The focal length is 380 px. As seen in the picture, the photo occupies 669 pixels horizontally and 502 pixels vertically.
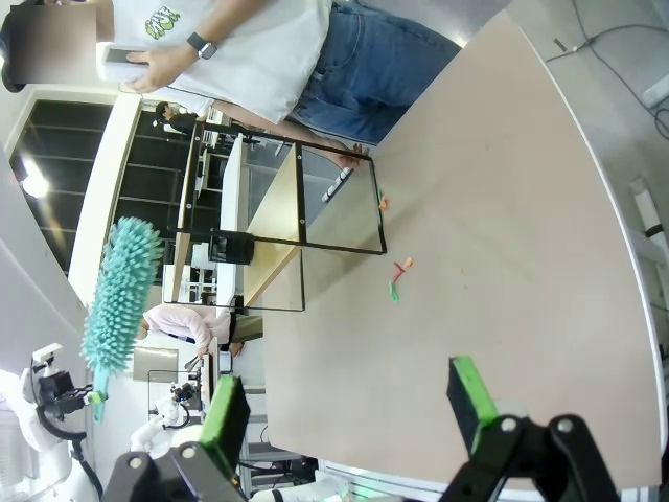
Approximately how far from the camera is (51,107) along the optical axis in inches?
205.18

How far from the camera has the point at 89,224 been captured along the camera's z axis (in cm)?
528.9

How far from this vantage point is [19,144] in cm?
467.0

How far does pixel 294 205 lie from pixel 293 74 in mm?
325

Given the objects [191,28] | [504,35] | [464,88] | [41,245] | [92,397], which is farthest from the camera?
[41,245]

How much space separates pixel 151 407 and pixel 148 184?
380.9 cm

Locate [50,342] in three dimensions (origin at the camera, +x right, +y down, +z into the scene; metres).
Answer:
(-3.205, 0.946, 3.294)

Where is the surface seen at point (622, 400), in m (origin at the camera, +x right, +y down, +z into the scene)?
(0.262, 0.129, 0.252)

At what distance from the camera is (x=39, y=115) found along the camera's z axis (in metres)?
5.059

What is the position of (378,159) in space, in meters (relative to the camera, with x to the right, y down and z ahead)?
(0.083, -0.187, 0.691)

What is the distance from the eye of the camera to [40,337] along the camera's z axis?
2.997 m

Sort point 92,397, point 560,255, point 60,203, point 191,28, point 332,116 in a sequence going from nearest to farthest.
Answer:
point 560,255 → point 92,397 → point 191,28 → point 332,116 → point 60,203

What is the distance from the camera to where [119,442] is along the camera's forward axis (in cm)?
486.7

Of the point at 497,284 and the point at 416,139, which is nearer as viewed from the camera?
the point at 497,284

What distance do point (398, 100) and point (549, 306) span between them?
2.109 feet

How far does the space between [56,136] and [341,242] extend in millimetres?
7060

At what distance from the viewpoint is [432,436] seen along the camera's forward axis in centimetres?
48.6

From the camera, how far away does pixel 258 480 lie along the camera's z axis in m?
2.406

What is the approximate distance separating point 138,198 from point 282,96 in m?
6.105

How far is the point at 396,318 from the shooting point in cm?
59.8

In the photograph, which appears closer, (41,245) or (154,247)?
(154,247)

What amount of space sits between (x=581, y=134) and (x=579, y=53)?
1.164m
